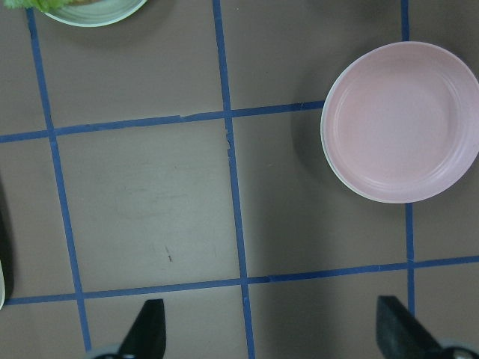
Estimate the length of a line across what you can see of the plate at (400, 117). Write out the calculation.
Physical span: about 20.3 cm
Opposite edges: (400, 43), (400, 202)
Span in pixels = 202 - 43 = 159 px
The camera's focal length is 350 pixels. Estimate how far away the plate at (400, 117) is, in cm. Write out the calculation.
Distance = focal length * physical span / span in pixels = 350 * 20.3 / 159 = 44.7 cm
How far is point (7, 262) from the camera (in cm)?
50.2
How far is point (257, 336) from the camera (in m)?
0.518
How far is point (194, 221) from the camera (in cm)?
49.2
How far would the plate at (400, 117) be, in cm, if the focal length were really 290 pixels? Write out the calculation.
Distance = focal length * physical span / span in pixels = 290 * 20.3 / 159 = 37.0 cm
